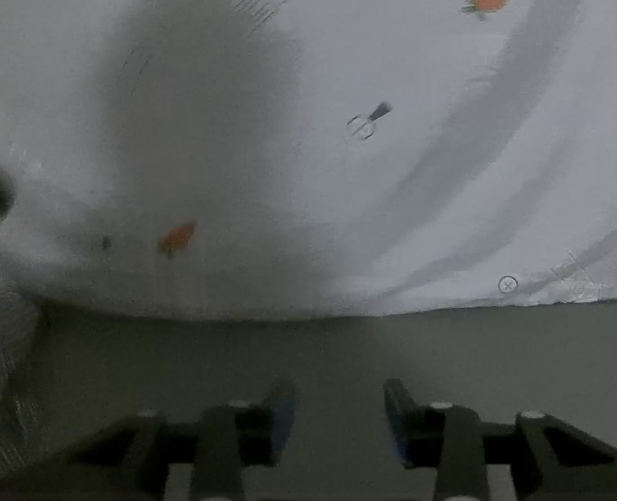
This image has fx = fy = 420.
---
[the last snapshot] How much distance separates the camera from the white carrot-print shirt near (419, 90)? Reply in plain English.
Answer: About 437 mm from the camera.
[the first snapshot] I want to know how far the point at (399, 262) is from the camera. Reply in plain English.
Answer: The point at (399, 262) sits about 532 mm away.
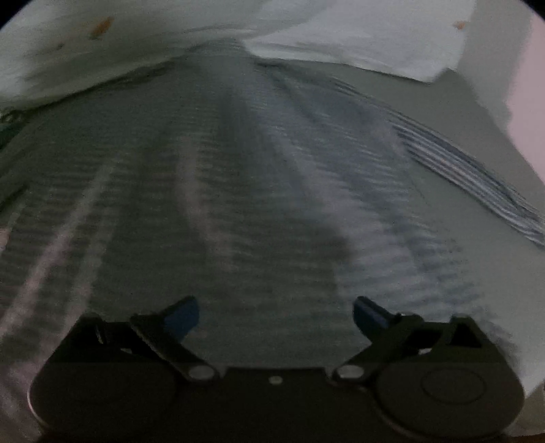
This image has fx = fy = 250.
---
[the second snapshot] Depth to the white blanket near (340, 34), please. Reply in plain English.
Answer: It's 414 mm away.
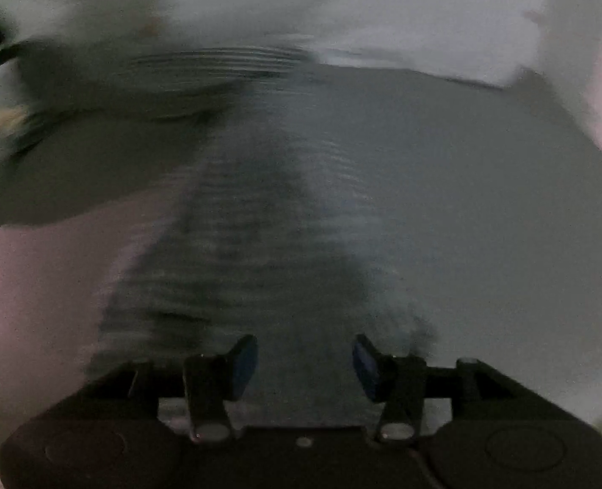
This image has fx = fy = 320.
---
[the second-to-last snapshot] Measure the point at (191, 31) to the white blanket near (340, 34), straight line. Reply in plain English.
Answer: approx 319 mm
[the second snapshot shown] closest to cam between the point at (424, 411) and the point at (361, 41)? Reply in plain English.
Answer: That would be the point at (424, 411).
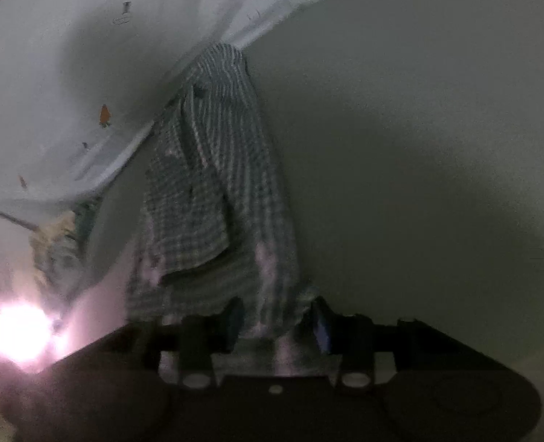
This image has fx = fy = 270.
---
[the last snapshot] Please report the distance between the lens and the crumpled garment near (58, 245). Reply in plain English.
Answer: 636 mm.
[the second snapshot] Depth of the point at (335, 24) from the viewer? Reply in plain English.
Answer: It's 393 mm away.
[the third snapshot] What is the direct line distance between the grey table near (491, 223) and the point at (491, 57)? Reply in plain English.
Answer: About 460 mm apart.
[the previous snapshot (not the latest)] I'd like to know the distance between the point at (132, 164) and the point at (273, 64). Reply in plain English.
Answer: Around 329 mm.
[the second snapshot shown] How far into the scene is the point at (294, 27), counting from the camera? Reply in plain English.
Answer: The depth is 398 mm.
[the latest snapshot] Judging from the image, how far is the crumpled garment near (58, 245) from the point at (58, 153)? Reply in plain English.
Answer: My estimate is 275 mm.
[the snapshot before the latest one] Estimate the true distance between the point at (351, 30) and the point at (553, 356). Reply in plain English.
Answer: Estimated: 611 mm.
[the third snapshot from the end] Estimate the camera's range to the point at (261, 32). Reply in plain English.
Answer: Estimated at 402 mm.
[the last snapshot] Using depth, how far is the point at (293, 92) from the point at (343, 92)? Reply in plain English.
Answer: I get 81 mm.
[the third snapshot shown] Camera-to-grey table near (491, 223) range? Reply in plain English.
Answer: Approximately 368 mm.
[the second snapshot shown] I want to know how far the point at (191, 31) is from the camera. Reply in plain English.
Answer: It's 371 mm away.
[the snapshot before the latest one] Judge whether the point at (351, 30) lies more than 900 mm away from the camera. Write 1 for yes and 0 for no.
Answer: 0
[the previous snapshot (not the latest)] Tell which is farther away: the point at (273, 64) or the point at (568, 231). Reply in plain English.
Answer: The point at (273, 64) is the farther one.
